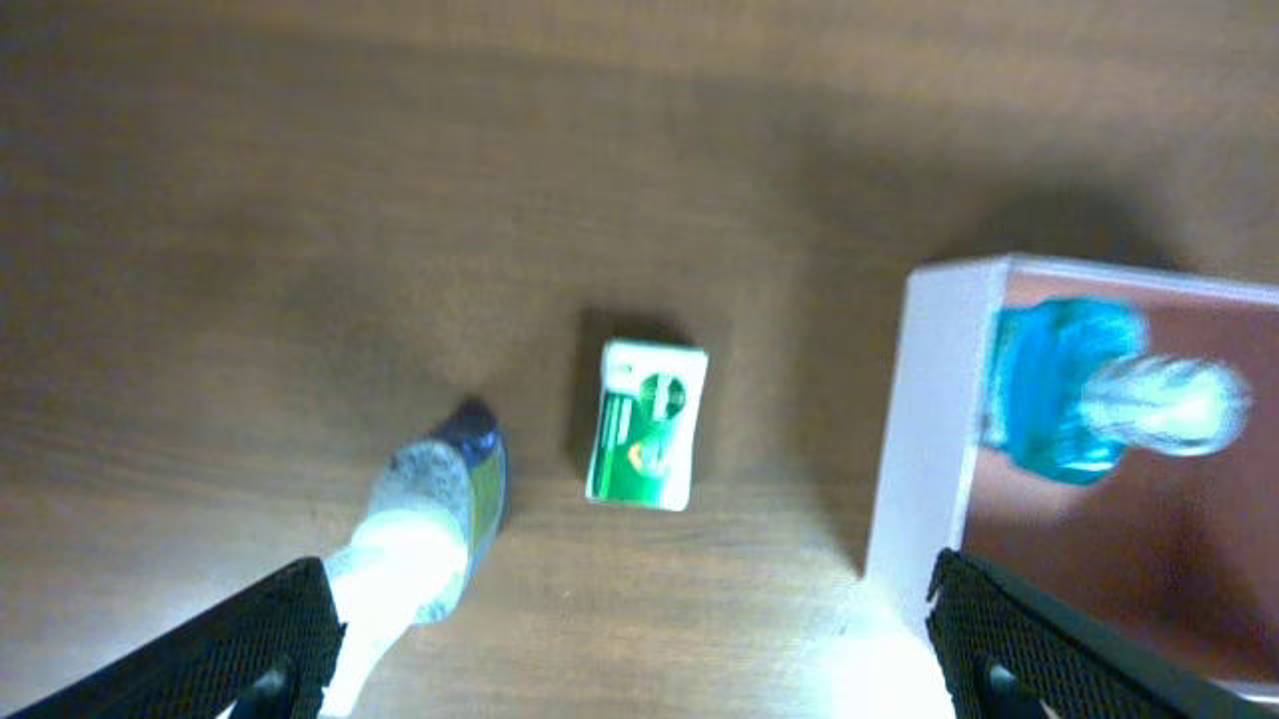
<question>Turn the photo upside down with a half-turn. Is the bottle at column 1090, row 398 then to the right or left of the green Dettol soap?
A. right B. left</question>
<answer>B. left</answer>
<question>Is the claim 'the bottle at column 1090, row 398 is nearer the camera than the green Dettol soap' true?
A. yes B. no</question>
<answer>A. yes</answer>
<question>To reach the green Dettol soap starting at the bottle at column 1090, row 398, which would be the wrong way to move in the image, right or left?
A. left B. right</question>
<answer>B. right</answer>
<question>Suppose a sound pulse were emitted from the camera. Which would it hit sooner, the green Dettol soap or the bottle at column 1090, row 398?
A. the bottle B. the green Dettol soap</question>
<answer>A. the bottle</answer>
